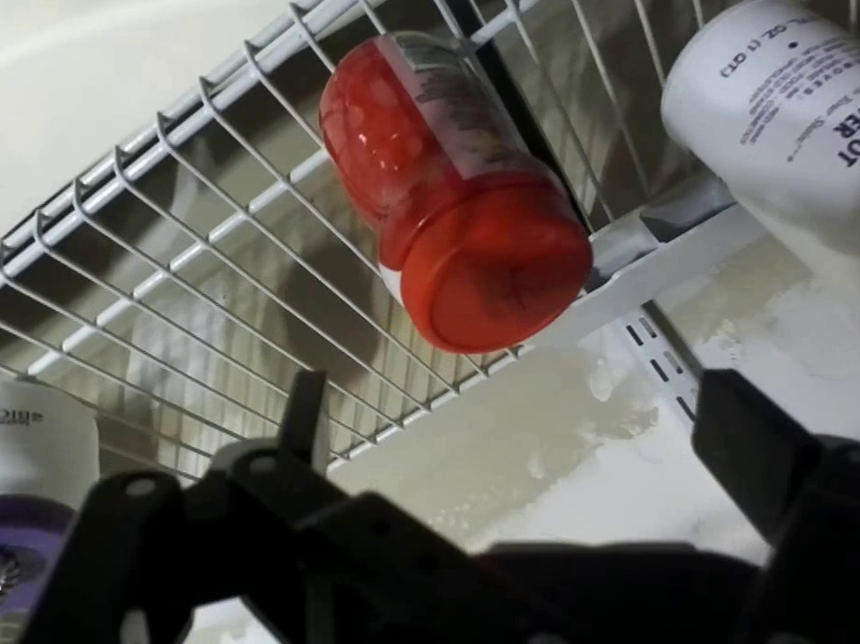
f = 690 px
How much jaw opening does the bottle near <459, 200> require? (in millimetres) 61 millimetres.
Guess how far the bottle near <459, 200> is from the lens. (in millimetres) 214 millimetres.
